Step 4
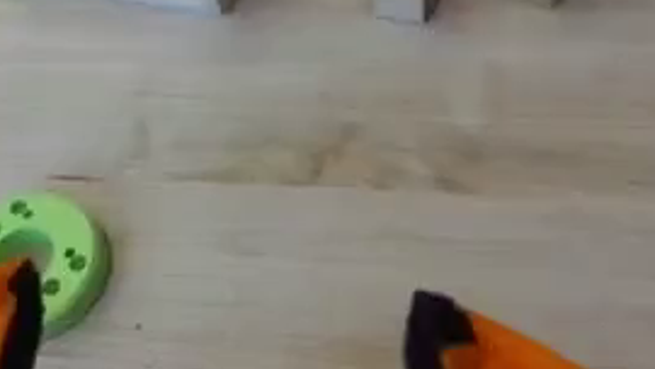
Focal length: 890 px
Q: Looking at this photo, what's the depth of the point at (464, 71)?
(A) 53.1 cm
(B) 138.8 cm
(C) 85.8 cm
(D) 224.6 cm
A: A
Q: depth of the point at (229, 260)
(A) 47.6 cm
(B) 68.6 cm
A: A
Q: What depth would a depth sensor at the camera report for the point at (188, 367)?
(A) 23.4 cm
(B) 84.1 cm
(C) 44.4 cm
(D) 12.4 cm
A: C
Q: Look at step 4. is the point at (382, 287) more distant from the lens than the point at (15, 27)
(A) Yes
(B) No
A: B
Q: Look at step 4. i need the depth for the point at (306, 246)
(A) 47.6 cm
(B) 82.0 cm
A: A
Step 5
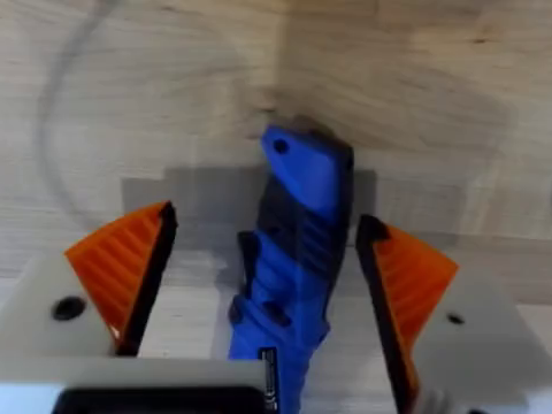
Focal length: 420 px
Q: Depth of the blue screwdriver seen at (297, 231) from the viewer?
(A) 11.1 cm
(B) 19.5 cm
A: B
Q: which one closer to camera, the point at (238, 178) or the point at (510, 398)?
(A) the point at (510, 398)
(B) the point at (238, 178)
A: A
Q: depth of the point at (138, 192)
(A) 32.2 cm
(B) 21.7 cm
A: B
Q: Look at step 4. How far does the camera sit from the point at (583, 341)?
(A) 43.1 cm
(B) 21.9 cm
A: A
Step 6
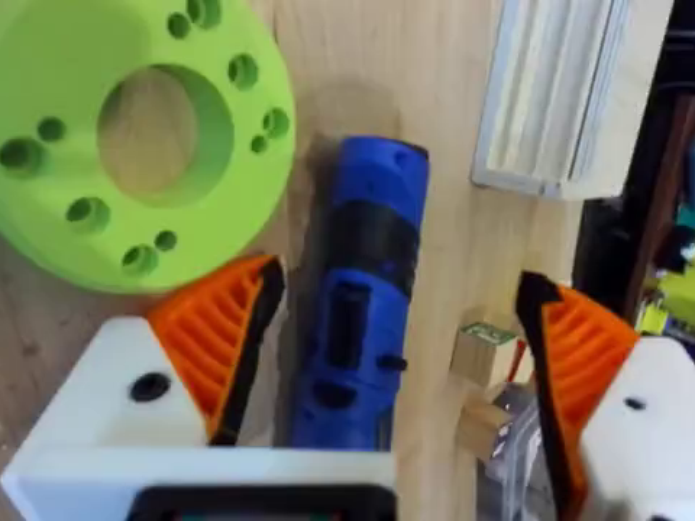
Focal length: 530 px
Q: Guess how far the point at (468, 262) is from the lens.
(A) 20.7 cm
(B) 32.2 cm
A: B
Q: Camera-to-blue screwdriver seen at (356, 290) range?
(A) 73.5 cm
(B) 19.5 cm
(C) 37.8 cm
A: B
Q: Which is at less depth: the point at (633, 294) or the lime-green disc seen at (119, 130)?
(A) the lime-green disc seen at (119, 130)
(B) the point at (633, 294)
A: A
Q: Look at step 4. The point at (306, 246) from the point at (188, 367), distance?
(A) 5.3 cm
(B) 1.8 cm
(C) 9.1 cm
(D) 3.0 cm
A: C
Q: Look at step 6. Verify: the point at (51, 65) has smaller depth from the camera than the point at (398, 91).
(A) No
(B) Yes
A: B
